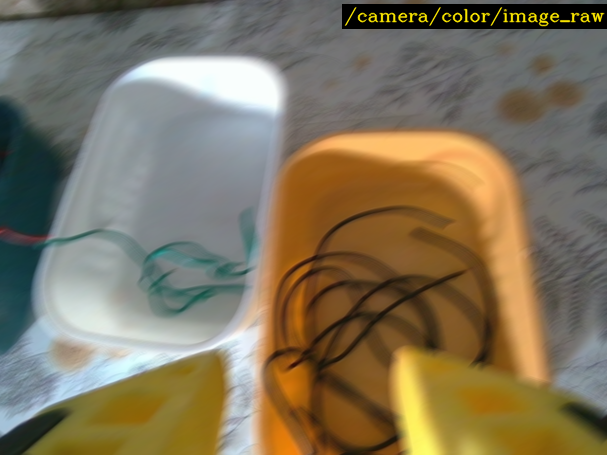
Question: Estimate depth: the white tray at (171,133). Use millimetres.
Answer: 371 millimeters

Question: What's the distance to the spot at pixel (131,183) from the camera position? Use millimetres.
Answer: 345 millimeters

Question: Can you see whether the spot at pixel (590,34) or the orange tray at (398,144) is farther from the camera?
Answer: The spot at pixel (590,34)

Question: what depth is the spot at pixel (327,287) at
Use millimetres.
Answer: 291 millimeters

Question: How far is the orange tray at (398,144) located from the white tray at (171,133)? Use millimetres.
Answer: 228 millimeters

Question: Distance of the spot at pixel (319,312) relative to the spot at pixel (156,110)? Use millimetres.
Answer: 247 millimeters

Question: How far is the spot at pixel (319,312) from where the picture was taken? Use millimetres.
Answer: 287 millimeters

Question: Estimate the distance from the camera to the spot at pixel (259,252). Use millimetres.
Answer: 248 millimeters

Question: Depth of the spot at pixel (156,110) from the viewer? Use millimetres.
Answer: 357 millimeters

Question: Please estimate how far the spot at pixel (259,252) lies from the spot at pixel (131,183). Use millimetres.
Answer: 174 millimeters

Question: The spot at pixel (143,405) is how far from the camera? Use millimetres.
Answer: 70 millimeters

